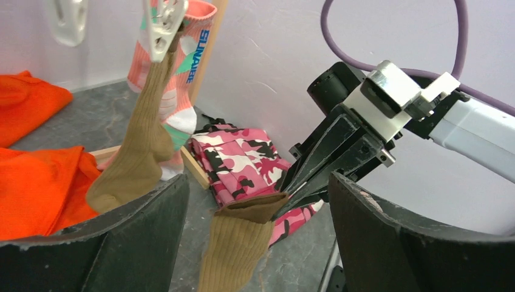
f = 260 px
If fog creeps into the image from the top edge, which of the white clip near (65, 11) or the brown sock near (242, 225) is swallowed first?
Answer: the white clip
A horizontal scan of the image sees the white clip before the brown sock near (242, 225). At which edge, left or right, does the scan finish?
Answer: right
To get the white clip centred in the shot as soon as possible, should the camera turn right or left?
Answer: left
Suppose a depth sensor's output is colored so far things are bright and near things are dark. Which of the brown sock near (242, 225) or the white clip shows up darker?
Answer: the white clip
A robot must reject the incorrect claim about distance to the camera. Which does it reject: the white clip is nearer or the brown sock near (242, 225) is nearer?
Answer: the brown sock is nearer
